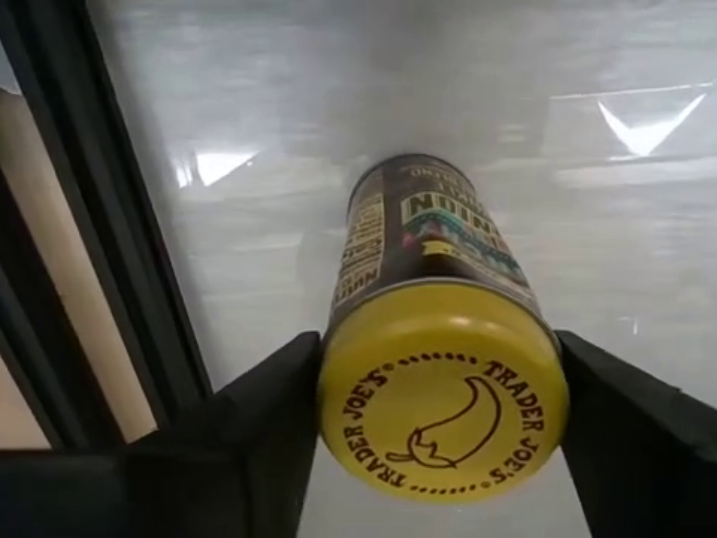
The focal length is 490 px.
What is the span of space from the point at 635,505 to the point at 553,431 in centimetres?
1.9

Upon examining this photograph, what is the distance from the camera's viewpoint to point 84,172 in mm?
174

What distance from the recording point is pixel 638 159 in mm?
170

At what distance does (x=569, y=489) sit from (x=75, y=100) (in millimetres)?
279

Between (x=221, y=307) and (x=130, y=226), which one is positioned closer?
(x=130, y=226)

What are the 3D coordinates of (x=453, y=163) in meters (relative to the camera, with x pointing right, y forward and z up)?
(0.035, 0.178, 0.039)

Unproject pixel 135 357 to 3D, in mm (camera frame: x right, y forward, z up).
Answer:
(-93, 208, -37)

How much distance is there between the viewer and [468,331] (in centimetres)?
7.8

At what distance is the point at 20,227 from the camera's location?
0.643ft

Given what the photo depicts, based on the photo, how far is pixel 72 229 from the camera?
198 millimetres

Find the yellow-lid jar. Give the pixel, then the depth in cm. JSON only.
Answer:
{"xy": [438, 396], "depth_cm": 8.4}

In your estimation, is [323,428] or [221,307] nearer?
[323,428]

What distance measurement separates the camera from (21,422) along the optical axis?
244 mm

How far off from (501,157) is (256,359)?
0.456 feet

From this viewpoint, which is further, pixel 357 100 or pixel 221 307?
pixel 221 307

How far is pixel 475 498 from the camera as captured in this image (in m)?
0.10

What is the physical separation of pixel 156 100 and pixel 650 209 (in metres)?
0.19

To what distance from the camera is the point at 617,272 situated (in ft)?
0.62
